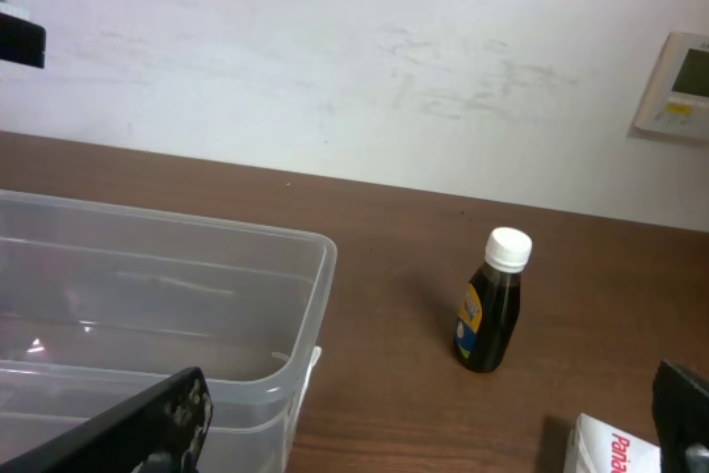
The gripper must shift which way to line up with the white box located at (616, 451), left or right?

Right.

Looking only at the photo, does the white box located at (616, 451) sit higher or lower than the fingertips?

Lower.

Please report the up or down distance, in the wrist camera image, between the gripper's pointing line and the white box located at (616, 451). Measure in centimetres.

Down 15.5 cm.

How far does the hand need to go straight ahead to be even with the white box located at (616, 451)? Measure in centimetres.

10.8 cm.

